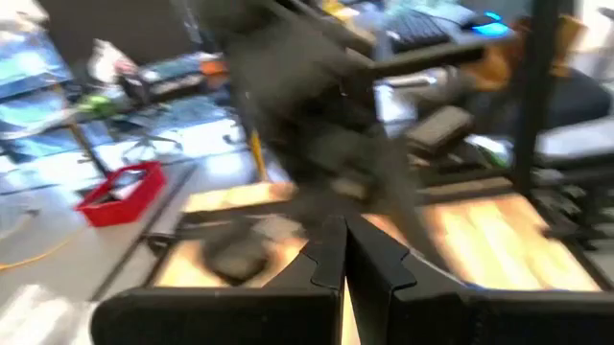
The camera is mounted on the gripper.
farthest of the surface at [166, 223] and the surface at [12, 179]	the surface at [12, 179]
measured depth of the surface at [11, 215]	2.90m
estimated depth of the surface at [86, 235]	2.29m
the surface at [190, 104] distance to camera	3.51m
